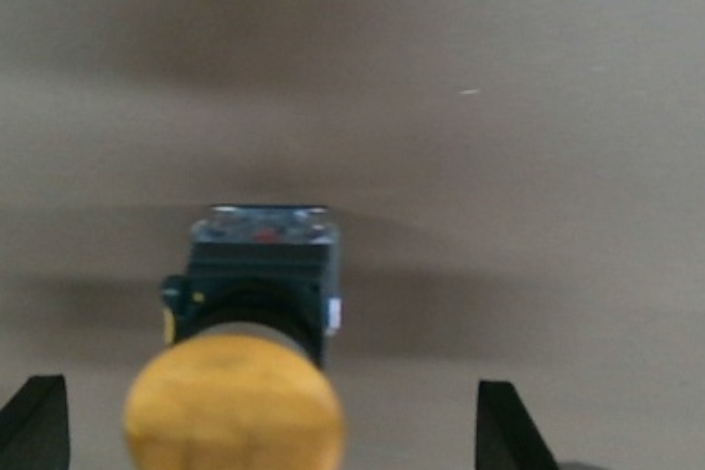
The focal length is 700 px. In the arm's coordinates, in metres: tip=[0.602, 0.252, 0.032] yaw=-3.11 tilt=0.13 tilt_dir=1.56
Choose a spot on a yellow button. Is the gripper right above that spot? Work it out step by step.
Yellow button: at (232, 425)
Where the gripper would land: (278, 398)
Offset right in the picture ≈ -0.004 m
Offset up in the picture ≈ 0.023 m (as if seen from straight overhead; perspective puts the point's pixel below the landing spot)
Picture right, in the arm's axes = (cos(yaw), sin(yaw)) = (cos(-3.11), sin(-3.11)) = (-1.000, -0.032)
Picture up, in the arm's axes = (-sin(yaw), cos(yaw)) = (0.032, -1.000)
Move = offset right * picture right + offset up * picture up = -0.004 * (-1.000, -0.032) + 0.023 * (0.032, -1.000) = (0.005, -0.023) m
Target = tip + move = (0.602, 0.252) + (0.005, -0.023) = (0.607, 0.229) m
Length of the move = sqrt(0.005^2 + (-0.023)^2) = 0.024 m
Lined up (within 0.02 m)? 0.024 >= 0.02, so no
